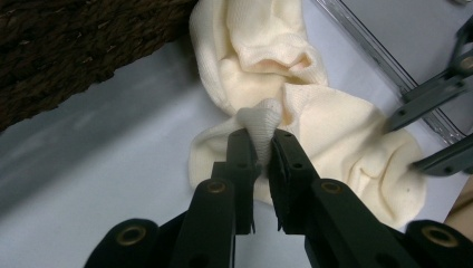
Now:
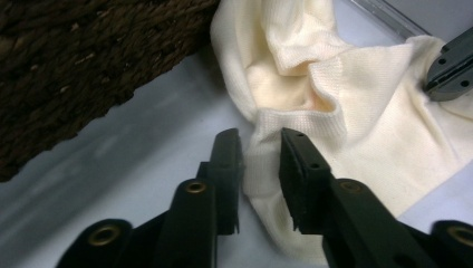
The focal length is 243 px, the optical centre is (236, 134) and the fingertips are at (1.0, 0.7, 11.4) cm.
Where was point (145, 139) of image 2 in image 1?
[123, 116]
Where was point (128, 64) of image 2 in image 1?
[112, 46]
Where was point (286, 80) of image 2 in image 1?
[248, 76]
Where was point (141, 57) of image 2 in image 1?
[123, 41]
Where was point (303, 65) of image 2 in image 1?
[263, 63]
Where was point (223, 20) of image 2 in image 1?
[202, 13]
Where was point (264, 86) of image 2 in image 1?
[235, 79]
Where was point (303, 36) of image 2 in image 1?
[269, 37]
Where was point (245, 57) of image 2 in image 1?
[220, 50]
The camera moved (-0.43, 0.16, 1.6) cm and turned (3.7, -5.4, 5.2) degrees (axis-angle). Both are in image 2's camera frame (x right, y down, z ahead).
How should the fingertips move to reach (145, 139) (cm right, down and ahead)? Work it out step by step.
In image 1: (123, 116)
Lens distortion: small
Without the rotation = (123, 116) rotated by (-3.7, 5.4, -5.2) degrees = (149, 141)
Shift in x = 149 - 145 = 4 px, too small to triangulate
Depth ≈ 11.0 cm
Right of the camera = (x - centre x) · depth / focal length = (145 - 236) · 11.0 / 243 = -4.1 cm
Down from the camera = (y - centre y) · depth / focal length = (139 - 134) · 11.0 / 243 = 0.2 cm
From the fingertips = (right, down, depth) - fingertips = (-4.1, 0.2, 11.0) - (1.0, 0.7, 11.4) = (-5.1, -0.5, -0.4) cm
Is that point where the fingertips would close? no
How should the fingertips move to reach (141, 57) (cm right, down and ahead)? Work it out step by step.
In image 1: (123, 41)
Lens distortion: small
Without the rotation = (123, 41) rotated by (-3.7, 5.4, -5.2) degrees = (145, 71)
Shift in y = 71 - 57 = 14 px
Pixels from centre = 71 - 134 = -63 px
Depth = (focal length · move down - pixels from centre · move ahead) / shift = (243 · 0.16 - (-63) · 1.6) / 14 = (38.88 - (-100.8)) / 14 = 139.68 / 14 = 10.0 cm
Right of the camera = (x - centre x) · depth / focal length = (141 - 236) · 10.0 / 243 = -3.9 cm
Down from the camera = (y - centre y) · depth / focal length = (57 - 134) · 10.0 / 243 = -3.2 cm
From the fingertips = (right, down, depth) - fingertips = (-3.9, -3.2, 10.0) - (1.0, 0.7, 11.4) = (-4.9, -3.9, -1.4) cm
Is that point where the fingertips would close? no
